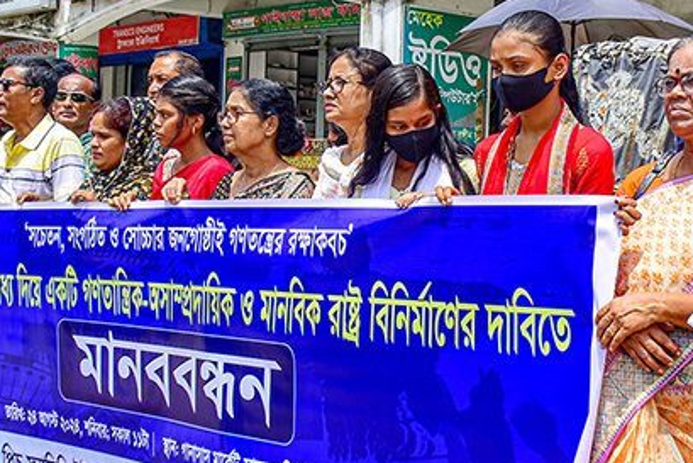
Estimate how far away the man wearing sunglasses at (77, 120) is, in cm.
536.3
